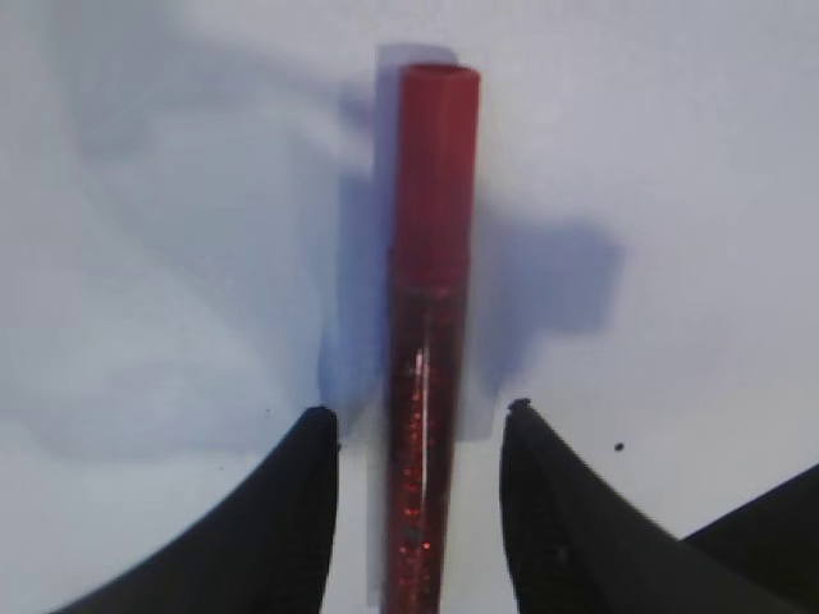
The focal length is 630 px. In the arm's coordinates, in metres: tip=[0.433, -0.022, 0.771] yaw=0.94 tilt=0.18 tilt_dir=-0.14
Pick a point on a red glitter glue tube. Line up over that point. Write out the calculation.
Red glitter glue tube: at (439, 92)
Where the gripper would land: (421, 451)
Gap right in the image ≈ 0.002 m
Gap up in the image ≈ 0.067 m
Image right, in the arm's axes = (cos(yaw), sin(yaw)) = (cos(0.94), sin(0.94)) = (0.590, 0.808)
Image up, in the arm's axes = (-sin(yaw), cos(yaw)) = (-0.808, 0.590)
Move = gap right × image right + gap up × image up = 0.002 × (0.590, 0.808) + 0.067 × (-0.808, 0.590) = (-0.053, 0.041) m
Goal = tip + move = (0.433, -0.022) + (-0.053, 0.041) = (0.380, 0.019) m
Distance to move = √((-0.053)² + 0.041²) = 0.067 m
Lined up already (within 0.02 m)? 0.067 ≥ 0.02, so no
